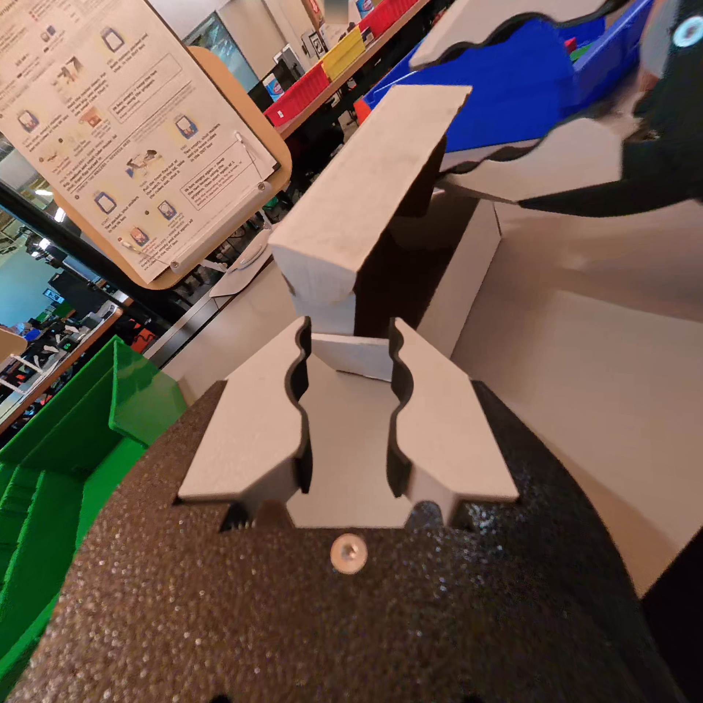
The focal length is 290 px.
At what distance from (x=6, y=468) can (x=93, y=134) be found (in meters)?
0.49

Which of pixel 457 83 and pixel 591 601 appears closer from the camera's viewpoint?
pixel 591 601

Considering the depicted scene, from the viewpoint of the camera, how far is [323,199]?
148mm

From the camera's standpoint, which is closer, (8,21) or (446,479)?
(446,479)

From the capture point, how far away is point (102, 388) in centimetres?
41.8

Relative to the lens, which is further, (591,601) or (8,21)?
(8,21)

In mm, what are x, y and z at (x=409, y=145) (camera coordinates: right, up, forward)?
(31, 109, 156)

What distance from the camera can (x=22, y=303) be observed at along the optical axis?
4745 mm

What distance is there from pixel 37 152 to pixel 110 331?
148.0 cm

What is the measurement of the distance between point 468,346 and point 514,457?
0.479 ft

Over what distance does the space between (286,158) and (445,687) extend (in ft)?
1.93

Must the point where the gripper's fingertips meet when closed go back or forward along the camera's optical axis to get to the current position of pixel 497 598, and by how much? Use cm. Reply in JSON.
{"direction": "back", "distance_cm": 10.8}

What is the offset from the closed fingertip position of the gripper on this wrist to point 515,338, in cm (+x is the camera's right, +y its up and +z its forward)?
(10.6, -0.6, 3.9)

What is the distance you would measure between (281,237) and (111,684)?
0.14 m

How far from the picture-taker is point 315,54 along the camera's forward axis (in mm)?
4619

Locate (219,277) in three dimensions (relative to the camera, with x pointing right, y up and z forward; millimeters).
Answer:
(-1446, 808, 3232)

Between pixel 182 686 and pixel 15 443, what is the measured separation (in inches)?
21.37

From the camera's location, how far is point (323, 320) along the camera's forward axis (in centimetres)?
18.7

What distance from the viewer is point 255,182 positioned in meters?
0.48

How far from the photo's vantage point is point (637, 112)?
10.4 cm

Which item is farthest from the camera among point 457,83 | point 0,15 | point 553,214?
point 0,15

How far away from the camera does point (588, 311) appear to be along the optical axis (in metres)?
0.17

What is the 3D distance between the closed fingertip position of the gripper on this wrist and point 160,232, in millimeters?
489

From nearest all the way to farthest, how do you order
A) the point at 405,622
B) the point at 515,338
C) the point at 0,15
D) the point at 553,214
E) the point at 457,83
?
the point at 405,622 → the point at 515,338 → the point at 553,214 → the point at 457,83 → the point at 0,15

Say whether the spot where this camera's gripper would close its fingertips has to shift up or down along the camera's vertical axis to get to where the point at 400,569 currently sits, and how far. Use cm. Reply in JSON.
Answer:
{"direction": "down", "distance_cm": 5.0}

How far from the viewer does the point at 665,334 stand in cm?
14.7

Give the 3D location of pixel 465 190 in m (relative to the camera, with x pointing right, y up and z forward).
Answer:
(0.063, 0.089, 0.164)
